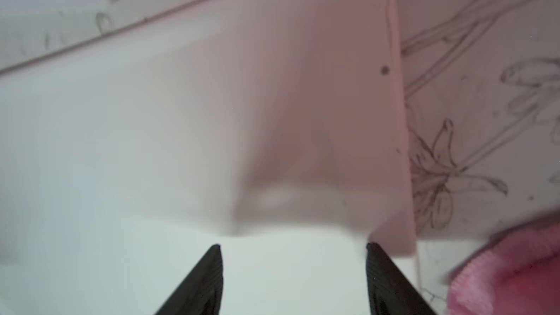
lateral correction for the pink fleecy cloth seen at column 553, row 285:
3.7 in right.
